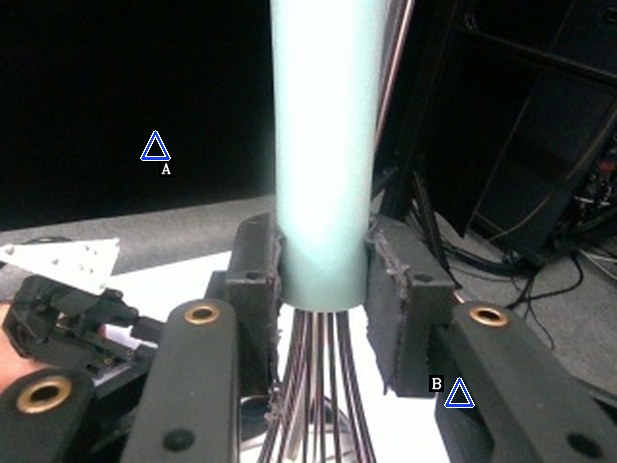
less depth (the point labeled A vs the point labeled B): The point labeled B.
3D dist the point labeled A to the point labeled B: 1339 millimeters.
